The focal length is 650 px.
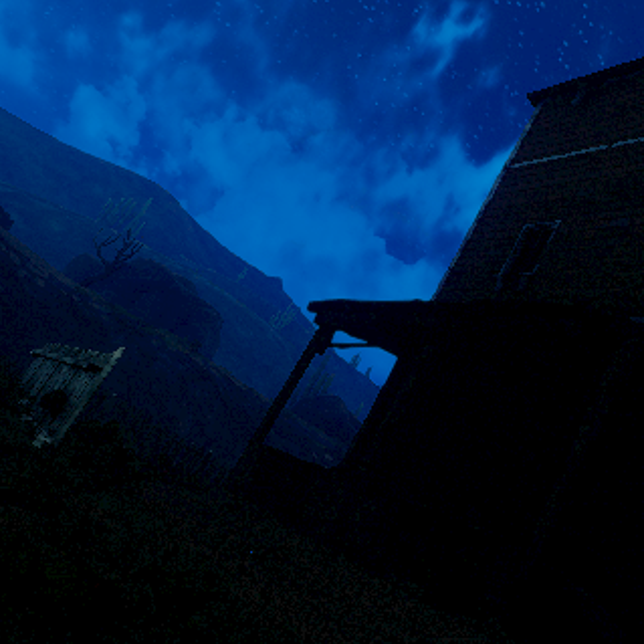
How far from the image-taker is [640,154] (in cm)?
1134

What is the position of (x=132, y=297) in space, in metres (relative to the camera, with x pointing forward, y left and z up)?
(41.71, 11.50, 1.27)

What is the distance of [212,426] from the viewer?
93.1ft

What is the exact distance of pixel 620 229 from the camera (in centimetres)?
1057

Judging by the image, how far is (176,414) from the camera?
88.6ft

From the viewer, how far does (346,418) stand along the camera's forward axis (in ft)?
132

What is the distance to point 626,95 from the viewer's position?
501 inches

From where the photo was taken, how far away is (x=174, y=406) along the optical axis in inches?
1070

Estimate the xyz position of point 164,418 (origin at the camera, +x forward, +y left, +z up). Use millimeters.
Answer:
(26356, 6144, -3986)

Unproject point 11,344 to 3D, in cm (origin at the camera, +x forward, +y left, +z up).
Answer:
(2504, 1120, -96)

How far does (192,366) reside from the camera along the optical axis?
30225mm

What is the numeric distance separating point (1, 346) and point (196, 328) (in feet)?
56.1

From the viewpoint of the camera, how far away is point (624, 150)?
11748 millimetres
